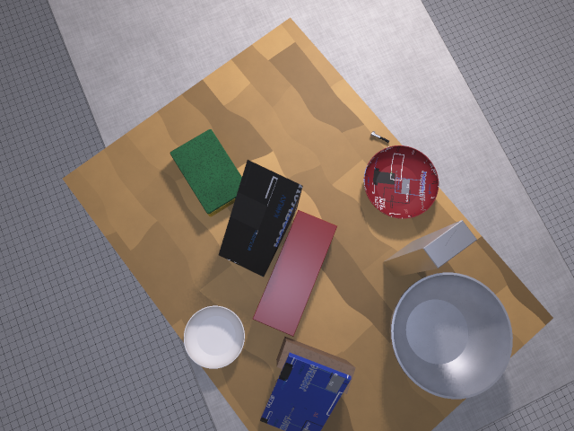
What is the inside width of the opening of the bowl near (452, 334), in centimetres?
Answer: 15.3 centimeters.
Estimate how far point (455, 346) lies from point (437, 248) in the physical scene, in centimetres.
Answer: 22.4 centimeters.
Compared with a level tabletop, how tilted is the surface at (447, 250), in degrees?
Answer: 0°.
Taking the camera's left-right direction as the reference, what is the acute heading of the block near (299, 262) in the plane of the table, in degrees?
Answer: 67°.
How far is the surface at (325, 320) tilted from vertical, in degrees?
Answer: 90°.
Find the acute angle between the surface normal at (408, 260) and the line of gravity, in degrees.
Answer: 90°.
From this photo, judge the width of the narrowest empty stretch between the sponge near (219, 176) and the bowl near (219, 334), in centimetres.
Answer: 12.9 centimeters.
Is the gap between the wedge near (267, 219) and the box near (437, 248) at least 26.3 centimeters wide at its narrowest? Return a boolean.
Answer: False
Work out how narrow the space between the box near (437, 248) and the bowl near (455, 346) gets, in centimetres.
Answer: 1.5 centimeters.
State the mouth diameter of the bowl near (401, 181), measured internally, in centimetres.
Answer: 10.8 centimeters.
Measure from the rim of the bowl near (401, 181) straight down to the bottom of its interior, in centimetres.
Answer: 2.2 centimeters.
